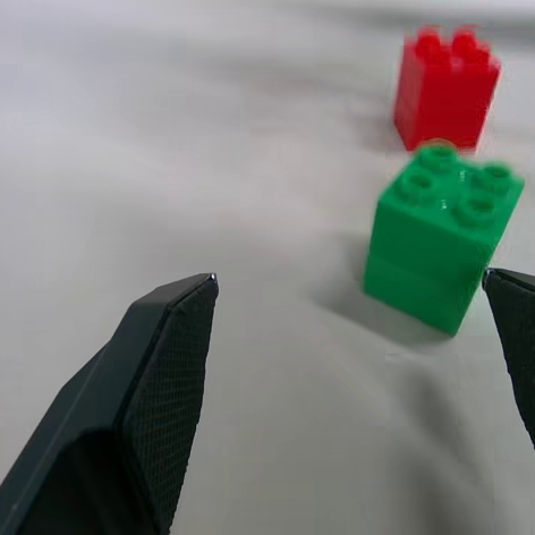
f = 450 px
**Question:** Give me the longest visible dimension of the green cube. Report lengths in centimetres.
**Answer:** Approx. 4.5 cm.

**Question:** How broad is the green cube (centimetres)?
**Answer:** Approx. 3.0 cm.

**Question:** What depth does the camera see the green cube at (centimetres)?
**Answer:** Approx. 11.0 cm.

